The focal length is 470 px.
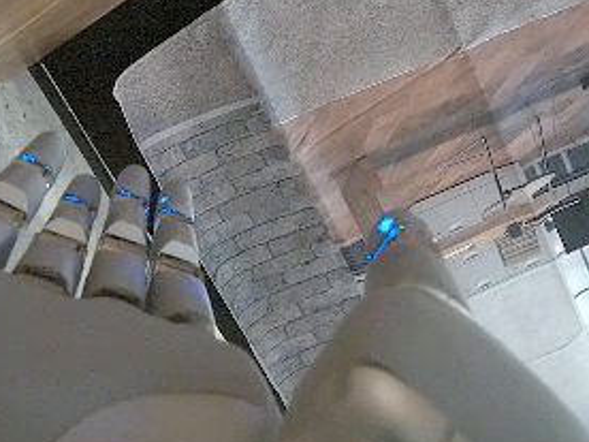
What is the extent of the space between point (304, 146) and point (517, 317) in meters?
0.363

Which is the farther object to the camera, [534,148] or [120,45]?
[534,148]

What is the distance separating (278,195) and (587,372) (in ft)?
1.579

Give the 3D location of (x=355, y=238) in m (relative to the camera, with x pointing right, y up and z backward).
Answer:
(0.074, -0.019, -0.668)

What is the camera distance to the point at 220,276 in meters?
0.664

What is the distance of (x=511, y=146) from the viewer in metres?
0.645

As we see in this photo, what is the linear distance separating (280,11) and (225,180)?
210 mm

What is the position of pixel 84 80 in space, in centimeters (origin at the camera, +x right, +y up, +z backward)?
(-29.1, 18.0, -60.0)

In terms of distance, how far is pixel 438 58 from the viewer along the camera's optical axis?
1.979ft

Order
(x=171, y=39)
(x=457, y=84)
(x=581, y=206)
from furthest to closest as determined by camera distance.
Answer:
1. (x=581, y=206)
2. (x=457, y=84)
3. (x=171, y=39)

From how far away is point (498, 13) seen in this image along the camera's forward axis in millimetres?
594

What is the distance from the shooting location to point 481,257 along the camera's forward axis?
689 millimetres

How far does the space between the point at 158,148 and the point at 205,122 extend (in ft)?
0.230

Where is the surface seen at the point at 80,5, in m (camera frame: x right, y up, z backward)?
(-0.241, 0.224, -0.483)

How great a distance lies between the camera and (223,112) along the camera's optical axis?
599 millimetres

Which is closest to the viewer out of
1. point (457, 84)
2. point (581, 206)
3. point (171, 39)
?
point (171, 39)

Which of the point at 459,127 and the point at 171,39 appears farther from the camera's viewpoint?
the point at 459,127

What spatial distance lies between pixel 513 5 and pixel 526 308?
0.364 meters

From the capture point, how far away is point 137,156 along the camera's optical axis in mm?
629

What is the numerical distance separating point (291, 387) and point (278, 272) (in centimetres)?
17.0

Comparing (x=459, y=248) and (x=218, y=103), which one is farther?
(x=459, y=248)

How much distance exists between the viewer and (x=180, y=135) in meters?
0.603

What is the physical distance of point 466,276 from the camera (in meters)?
0.697
